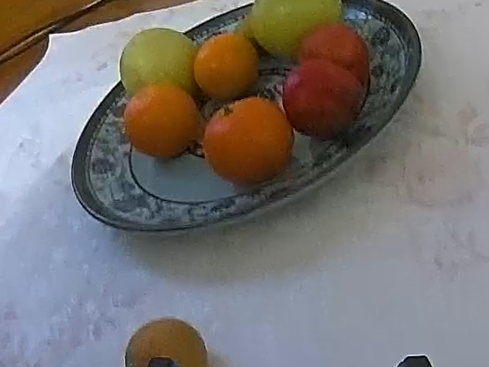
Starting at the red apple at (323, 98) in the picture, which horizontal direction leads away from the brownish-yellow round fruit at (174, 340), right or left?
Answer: right
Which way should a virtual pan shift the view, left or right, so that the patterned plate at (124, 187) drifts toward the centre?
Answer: left
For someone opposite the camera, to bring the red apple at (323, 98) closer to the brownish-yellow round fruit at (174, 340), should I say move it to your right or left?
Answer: right
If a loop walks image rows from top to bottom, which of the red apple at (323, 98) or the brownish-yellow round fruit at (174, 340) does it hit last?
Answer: the brownish-yellow round fruit
